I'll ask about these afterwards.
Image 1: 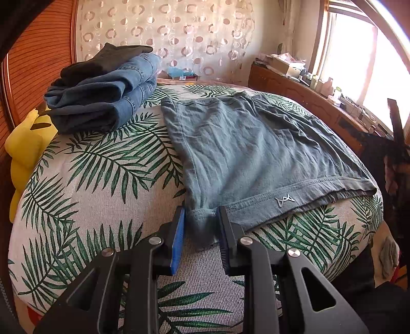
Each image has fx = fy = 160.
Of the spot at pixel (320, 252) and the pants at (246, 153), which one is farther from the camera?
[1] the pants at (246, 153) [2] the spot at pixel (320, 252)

[1]

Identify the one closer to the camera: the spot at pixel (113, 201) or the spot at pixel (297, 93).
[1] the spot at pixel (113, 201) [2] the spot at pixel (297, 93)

[1]

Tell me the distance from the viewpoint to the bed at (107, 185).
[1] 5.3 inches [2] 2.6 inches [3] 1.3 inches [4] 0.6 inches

[1]

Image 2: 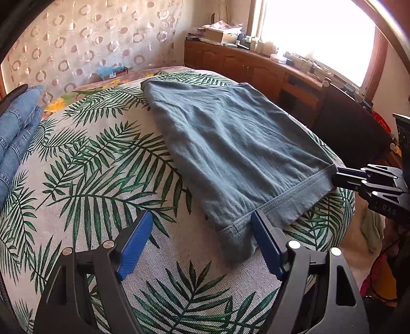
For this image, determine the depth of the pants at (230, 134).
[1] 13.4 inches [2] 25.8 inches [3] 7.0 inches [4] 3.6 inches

[3]

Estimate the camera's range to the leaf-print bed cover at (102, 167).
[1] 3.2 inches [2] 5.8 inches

[2]

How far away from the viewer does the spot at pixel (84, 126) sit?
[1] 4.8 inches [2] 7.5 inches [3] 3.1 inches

[2]

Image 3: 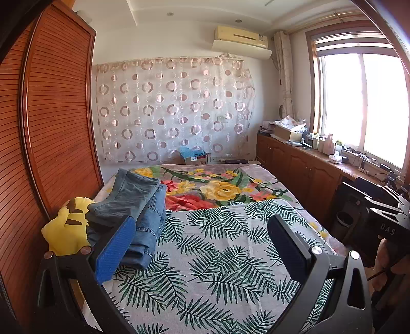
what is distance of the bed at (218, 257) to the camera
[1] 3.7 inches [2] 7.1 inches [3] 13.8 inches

[3]

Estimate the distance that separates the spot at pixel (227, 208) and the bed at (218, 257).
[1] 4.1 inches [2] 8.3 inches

[2]

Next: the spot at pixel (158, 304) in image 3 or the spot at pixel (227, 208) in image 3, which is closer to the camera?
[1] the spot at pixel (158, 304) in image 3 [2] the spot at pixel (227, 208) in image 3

[1]

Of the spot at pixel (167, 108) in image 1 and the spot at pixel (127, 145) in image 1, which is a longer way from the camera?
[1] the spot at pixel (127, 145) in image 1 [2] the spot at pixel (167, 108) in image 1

[2]

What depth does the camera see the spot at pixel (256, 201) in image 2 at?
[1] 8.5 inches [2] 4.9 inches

[2]

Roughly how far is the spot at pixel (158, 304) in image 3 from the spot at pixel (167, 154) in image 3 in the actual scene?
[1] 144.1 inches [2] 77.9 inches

[2]

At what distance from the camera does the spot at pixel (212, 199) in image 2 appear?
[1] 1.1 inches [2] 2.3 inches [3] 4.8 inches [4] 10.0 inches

[3]

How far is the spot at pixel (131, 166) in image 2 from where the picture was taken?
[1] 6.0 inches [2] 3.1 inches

[1]

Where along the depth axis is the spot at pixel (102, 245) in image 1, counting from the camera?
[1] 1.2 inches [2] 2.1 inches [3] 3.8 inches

[3]

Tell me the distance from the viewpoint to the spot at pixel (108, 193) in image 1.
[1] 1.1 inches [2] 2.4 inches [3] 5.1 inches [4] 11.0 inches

[3]

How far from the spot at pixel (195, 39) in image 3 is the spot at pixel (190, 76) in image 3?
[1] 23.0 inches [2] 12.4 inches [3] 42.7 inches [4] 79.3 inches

[1]

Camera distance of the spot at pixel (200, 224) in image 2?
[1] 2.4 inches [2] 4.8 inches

[2]

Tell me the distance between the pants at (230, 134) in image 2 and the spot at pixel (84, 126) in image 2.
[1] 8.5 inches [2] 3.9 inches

[1]

